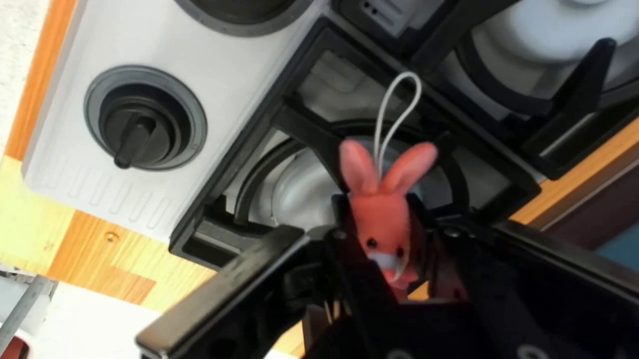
Input: Between pixel (118, 185) and the bars at (309, 132), which is further from where the shot was taken?
Output: Pixel (118, 185) is further.
Input: Between pixel (448, 16) and pixel (42, 177), which is further from where the shot was taken?
Output: Pixel (42, 177) is further.
Input: Between pixel (91, 323) and the red toy rabbit at (382, 219), which is further from where the shot was taken?
Output: Pixel (91, 323) is further.
Input: Between pixel (230, 255) and pixel (25, 23), which is further from where the shot was taken?
Output: Pixel (230, 255) is further.
Input: Estimate depth: pixel (129, 66). Measure in cm. A rough figure will do.
Output: I'd estimate 14 cm.
